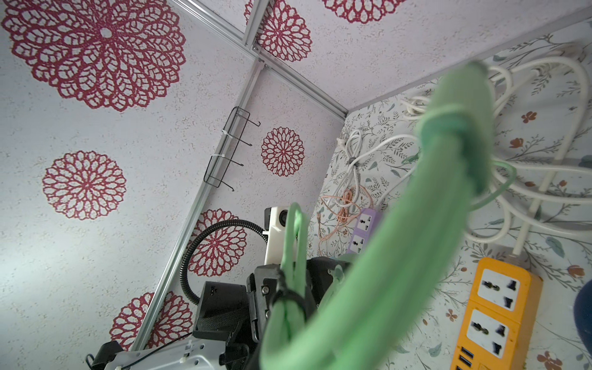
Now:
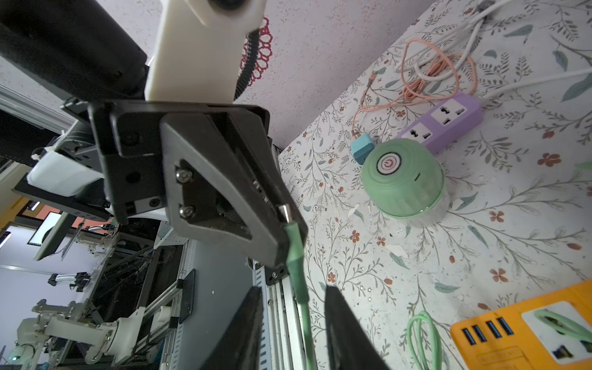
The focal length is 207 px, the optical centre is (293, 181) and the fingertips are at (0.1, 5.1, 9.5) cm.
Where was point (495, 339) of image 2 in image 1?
[469, 368]
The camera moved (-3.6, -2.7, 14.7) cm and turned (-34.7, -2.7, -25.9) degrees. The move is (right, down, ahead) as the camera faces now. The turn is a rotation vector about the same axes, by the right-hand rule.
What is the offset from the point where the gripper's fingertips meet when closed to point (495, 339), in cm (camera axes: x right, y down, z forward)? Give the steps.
Same point in image 1: (469, 368)
Lens distortion: small, but non-square pixels can throw off triangulation
Depth by eye ≈ 19.0 cm
Right of the camera ≈ 18.6 cm
Down from the camera ≈ 13.6 cm
Offset = (right, down, depth) - fingertips = (18.6, 13.6, 19.0) - (0.1, 5.1, 9.5) = (18.5, 8.5, 9.5) cm
Would closing now pinch that exact spot? no
